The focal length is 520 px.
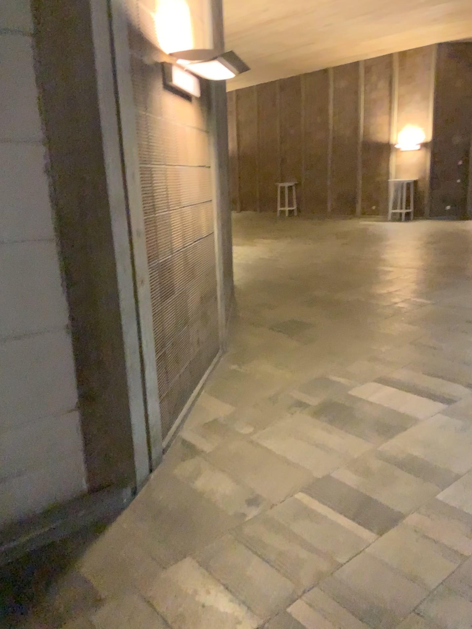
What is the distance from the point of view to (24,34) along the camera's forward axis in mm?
2049

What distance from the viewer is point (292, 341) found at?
4762 millimetres

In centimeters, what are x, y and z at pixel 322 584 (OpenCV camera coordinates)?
(32, 103, 194)

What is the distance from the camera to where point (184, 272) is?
3.39 m

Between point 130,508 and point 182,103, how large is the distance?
7.79 feet

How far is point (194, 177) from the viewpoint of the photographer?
362 centimetres

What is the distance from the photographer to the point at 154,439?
9.21 ft

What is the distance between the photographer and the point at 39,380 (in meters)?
2.33

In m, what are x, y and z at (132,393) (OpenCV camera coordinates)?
(-0.48, 0.41, 2.48)

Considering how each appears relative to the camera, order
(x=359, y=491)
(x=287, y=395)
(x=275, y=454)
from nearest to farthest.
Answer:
(x=359, y=491) → (x=275, y=454) → (x=287, y=395)

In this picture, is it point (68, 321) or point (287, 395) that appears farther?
point (287, 395)

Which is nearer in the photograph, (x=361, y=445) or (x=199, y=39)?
(x=361, y=445)

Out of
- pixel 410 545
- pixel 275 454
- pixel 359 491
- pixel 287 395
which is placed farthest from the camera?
pixel 287 395

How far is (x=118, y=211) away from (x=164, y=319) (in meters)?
0.85

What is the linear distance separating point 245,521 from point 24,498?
39.6 inches

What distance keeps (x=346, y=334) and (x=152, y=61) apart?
3050 millimetres

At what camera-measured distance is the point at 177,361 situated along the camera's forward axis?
3236 millimetres

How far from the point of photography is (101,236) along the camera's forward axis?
2.27 meters

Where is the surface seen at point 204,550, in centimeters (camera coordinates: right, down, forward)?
(-13, 99, 214)

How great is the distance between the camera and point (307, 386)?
3.80 metres

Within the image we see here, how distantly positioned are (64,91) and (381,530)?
226cm

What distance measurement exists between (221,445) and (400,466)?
0.98 meters

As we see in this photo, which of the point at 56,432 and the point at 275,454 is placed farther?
the point at 275,454
